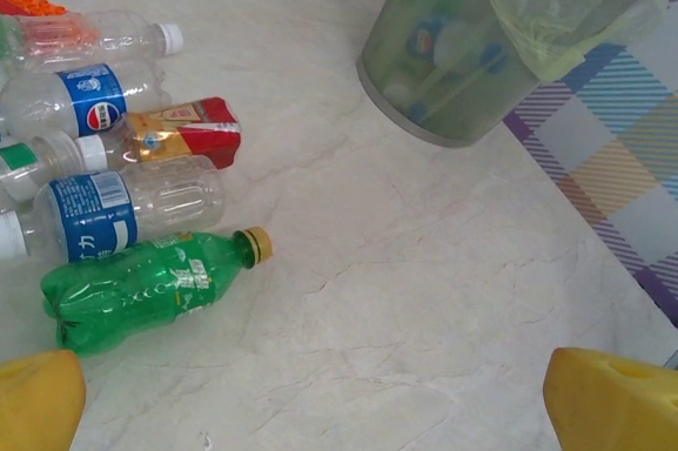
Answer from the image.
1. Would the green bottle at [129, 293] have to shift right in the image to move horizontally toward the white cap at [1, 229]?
No.
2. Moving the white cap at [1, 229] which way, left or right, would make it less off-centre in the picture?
Right.
